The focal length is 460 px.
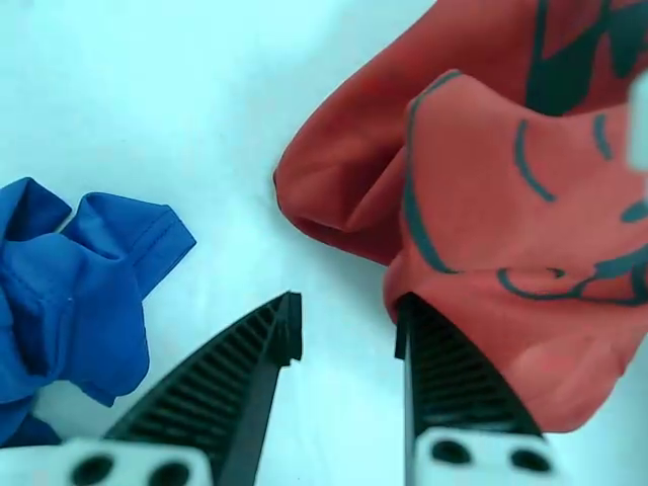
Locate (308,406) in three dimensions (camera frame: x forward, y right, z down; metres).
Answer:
(0.217, -0.008, 0.077)

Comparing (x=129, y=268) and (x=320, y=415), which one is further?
(x=320, y=415)

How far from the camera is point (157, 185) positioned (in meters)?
0.20

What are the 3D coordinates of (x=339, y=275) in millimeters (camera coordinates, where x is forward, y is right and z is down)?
(201, 7, 14)

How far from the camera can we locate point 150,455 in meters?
0.07

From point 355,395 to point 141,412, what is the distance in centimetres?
14.3

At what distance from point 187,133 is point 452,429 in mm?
157

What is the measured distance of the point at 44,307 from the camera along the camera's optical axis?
156 millimetres

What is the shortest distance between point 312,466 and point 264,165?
0.15 m

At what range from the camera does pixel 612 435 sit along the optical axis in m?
0.21

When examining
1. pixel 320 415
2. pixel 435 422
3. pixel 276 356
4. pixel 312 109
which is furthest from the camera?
pixel 320 415

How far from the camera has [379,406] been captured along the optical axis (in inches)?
8.42

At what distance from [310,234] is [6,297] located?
110 millimetres

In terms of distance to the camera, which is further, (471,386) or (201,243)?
(201,243)

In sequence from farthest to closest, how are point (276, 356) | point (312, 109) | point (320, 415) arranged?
point (320, 415) → point (312, 109) → point (276, 356)

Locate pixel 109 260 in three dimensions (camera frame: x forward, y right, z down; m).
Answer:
(0.178, -0.083, 0.007)

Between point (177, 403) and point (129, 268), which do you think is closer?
point (177, 403)

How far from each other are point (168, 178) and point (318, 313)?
0.09 meters

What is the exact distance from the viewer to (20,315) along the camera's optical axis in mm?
155

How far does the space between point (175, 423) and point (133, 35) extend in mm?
161

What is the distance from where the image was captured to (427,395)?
0.296ft

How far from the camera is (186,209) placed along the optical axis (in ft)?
0.65

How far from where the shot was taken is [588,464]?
21.3cm
